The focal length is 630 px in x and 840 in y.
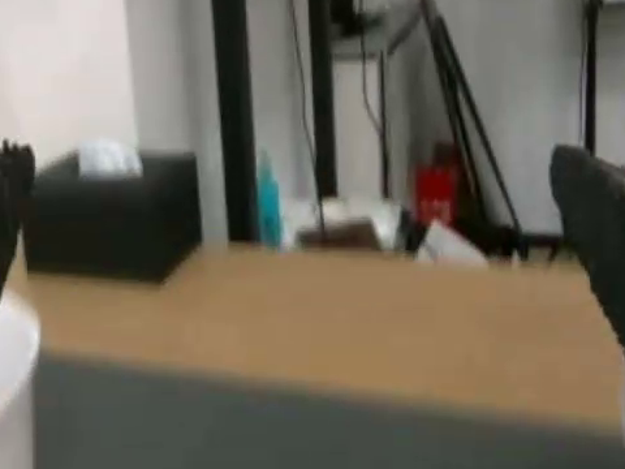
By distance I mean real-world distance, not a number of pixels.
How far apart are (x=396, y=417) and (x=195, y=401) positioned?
169 mm

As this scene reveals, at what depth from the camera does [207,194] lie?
1042 mm

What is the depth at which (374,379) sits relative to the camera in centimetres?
56.7

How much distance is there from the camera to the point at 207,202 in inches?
41.10

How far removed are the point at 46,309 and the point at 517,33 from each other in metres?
2.437

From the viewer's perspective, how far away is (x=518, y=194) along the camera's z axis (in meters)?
2.910

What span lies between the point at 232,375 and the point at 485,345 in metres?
0.231

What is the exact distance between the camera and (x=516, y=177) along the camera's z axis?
2893mm

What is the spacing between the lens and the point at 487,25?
9.035ft

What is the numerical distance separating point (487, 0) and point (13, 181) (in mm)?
2833

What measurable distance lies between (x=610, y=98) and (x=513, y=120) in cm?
37.5

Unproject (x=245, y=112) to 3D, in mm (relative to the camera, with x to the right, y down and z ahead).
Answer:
(-103, -138, 944)

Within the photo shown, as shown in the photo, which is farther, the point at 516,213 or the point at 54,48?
the point at 516,213

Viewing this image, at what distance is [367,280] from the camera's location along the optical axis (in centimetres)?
73.1

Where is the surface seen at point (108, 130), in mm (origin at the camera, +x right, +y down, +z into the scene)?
(-285, -108, 855)

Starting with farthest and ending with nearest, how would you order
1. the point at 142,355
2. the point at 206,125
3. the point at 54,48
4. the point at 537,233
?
the point at 537,233
the point at 206,125
the point at 54,48
the point at 142,355

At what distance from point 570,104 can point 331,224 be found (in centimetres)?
186.0

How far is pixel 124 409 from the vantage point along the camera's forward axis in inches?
21.43

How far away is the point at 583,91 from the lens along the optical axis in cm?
195.1

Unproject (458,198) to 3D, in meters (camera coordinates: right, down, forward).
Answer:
(0.624, -0.122, 2.823)

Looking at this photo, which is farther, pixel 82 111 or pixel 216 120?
pixel 216 120

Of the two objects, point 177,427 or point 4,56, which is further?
point 4,56

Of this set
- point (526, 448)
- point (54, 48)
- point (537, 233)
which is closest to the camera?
point (526, 448)
